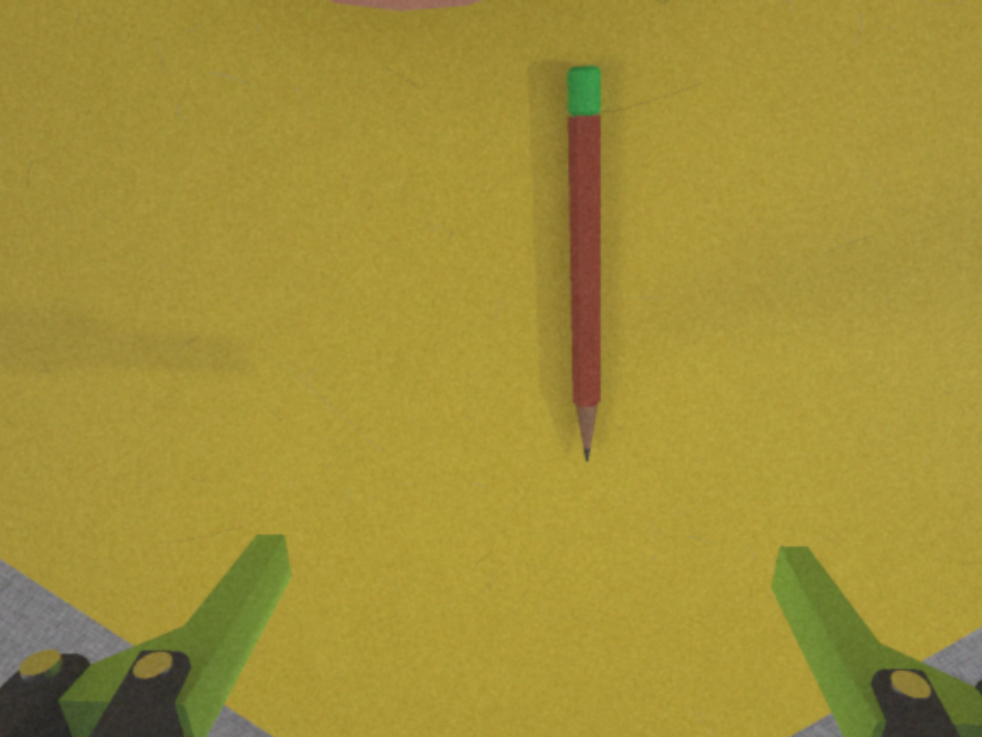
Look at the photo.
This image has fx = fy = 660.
### Work out whether, in its camera frame, the gripper shifts up or down to point straight at the pencil at (584, 244).
Up.

### Work out whether, in its camera frame, the gripper shifts up or down to point straight at the surface at (138, 322).
Up.

### With respect to the gripper, is the pencil at (584, 244) located on the left or on the right?
Looks like right.

### The pencil at (584, 244): how far in front of the fingers, along the direction the hand points?
7.4 cm ahead.

### Find the left/right offset of the surface at (138, 322) relative to the tips of the gripper.
Roughly 11.2 cm left for the surface at (138, 322).

